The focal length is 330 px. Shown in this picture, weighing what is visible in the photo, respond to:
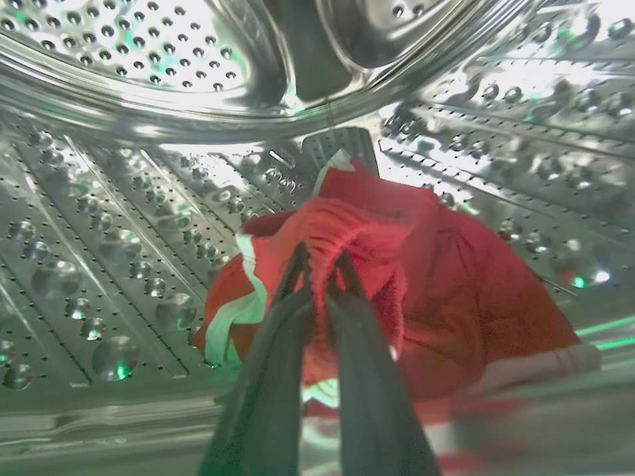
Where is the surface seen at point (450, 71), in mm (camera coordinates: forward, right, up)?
(274, 116, 145)

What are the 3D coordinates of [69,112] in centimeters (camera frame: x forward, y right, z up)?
(26.1, -20.0, 10.1)

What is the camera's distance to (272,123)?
0.313 meters

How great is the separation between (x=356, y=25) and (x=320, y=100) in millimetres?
76

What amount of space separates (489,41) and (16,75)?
368mm

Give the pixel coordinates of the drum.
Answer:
(71,251)

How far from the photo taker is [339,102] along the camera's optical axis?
1.037 feet

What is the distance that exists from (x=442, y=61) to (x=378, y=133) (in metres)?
0.082

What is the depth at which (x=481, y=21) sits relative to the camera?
24.9 cm

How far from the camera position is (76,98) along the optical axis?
0.865 feet

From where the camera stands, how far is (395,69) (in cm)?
29.0

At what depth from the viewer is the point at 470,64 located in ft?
0.867

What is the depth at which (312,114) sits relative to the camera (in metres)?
0.318

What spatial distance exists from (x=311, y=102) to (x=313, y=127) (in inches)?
1.07

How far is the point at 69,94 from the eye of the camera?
0.259 meters
